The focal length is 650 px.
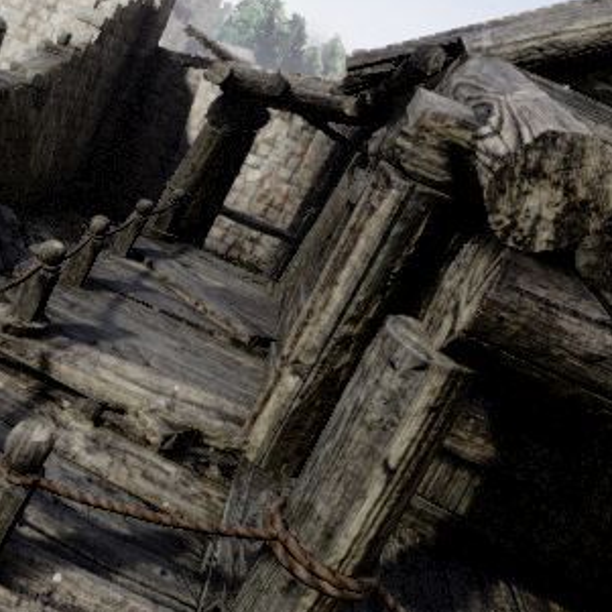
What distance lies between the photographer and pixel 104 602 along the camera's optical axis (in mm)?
2895

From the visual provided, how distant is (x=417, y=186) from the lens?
4.38 meters

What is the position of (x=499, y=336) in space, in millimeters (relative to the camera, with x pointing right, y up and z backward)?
(678, -104, -2553)

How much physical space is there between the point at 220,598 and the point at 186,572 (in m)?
0.27

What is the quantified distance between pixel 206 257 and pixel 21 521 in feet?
21.3

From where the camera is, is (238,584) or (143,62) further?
(143,62)

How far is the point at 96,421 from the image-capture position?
14.7 ft

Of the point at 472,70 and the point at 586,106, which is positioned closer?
the point at 472,70

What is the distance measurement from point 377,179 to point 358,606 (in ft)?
8.67

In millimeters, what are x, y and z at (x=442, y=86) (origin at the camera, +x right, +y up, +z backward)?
(910, 1537, -4682)

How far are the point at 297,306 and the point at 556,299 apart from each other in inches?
129

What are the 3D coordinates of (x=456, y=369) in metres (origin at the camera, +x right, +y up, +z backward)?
(0.54, -0.23, -2.62)

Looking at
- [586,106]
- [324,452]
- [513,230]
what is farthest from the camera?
[586,106]

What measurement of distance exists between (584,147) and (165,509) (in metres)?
3.09

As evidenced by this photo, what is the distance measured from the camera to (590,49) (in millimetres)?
4639

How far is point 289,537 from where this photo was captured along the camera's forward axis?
2.70 meters

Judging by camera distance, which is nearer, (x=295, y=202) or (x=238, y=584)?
(x=238, y=584)

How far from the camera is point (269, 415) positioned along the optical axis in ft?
15.2

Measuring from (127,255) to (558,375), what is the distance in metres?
6.18

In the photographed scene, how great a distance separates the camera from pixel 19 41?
19509 mm

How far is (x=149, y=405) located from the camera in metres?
4.64

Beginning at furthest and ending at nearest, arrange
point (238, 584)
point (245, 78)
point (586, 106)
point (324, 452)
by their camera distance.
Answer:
point (245, 78), point (586, 106), point (238, 584), point (324, 452)

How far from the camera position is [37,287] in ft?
15.6
